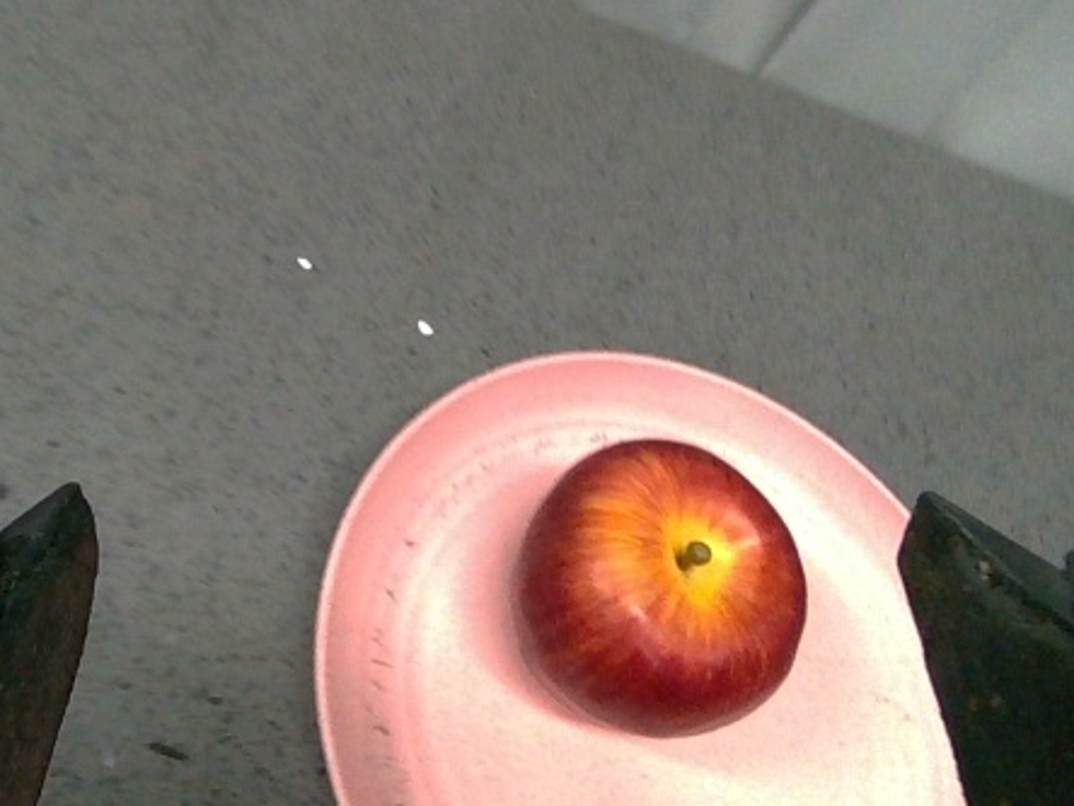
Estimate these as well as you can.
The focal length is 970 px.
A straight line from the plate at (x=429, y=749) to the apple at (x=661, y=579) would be 8 cm long.
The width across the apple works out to 7 cm.
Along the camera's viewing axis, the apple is 25 cm out.
